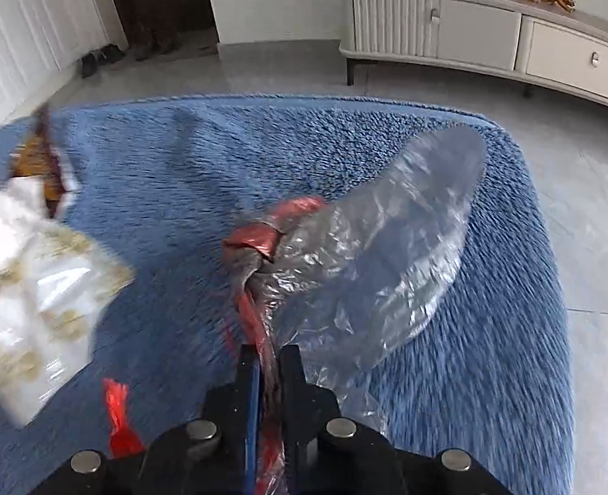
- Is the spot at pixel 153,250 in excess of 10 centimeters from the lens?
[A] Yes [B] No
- A
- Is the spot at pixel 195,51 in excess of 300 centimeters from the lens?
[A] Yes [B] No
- B
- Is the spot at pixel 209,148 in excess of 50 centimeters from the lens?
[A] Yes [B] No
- B
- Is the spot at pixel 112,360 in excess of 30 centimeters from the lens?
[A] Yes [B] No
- B
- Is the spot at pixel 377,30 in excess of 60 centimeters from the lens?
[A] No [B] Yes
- B
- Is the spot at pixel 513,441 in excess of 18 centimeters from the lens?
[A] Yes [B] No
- B
